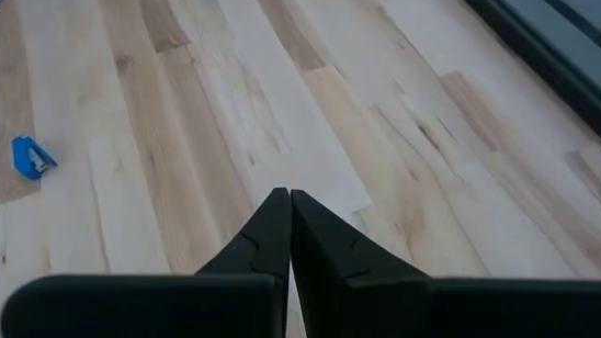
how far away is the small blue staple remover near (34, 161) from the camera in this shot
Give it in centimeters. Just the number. 31.0
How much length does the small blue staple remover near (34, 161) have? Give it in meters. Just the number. 0.039
